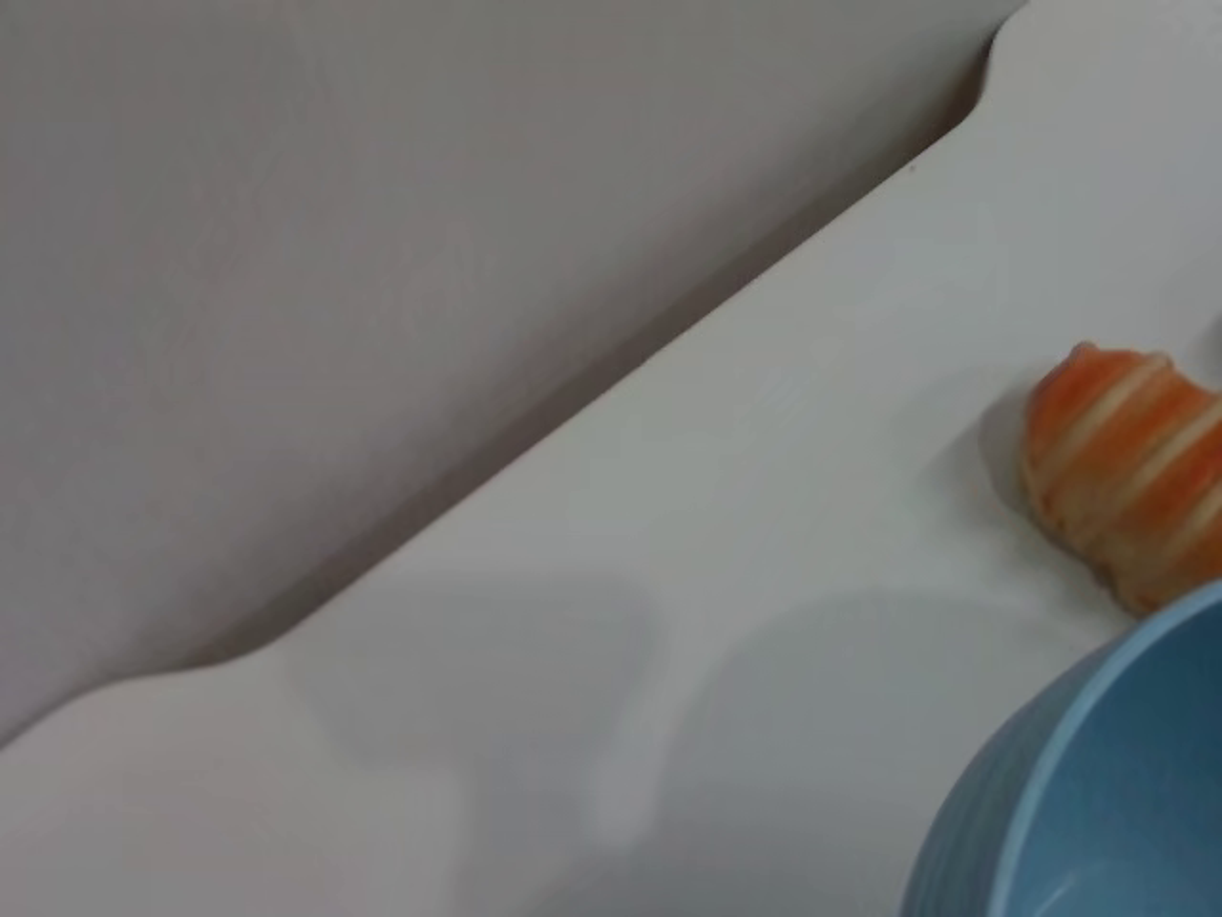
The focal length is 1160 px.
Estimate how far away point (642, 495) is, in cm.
35.0
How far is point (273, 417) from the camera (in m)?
0.308
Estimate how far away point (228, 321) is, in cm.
27.2
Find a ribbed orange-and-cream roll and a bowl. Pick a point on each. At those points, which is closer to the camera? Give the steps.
Ribbed orange-and-cream roll: at (1121, 438), depth ≈ 31.4 cm
Bowl: at (1117, 822), depth ≈ 22.9 cm
Comparison: 22.9 < 31.4
Closer to the camera: bowl
